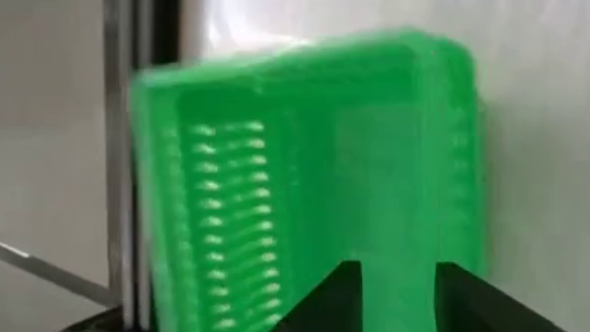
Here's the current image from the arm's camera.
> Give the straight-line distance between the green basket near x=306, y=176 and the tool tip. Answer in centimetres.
10.6 cm, roughly.
